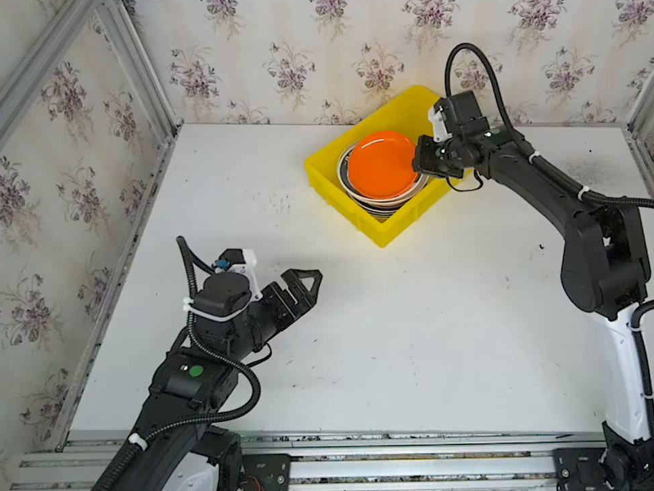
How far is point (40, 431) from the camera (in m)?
0.801
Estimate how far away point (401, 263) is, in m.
1.000
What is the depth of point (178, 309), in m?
0.595
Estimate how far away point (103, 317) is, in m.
0.956
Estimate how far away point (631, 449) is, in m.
0.645
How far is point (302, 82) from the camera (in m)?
1.202
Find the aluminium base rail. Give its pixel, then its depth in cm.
(360, 490), 73.8 cm
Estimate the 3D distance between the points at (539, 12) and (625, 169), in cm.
42.7
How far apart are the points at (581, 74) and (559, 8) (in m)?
0.199
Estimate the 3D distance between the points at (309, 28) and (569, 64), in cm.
61.8
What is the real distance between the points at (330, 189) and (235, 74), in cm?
41.7
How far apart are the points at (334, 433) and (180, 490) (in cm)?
27.9
